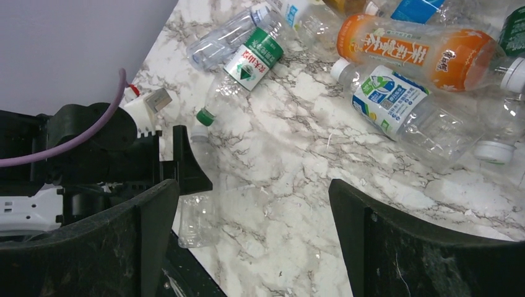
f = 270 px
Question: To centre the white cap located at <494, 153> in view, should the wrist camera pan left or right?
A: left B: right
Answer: B

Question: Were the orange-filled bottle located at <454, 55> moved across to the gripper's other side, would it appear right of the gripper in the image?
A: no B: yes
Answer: A

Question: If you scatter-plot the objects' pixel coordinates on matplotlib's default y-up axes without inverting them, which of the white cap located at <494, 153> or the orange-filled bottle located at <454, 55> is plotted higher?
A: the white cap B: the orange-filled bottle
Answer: A

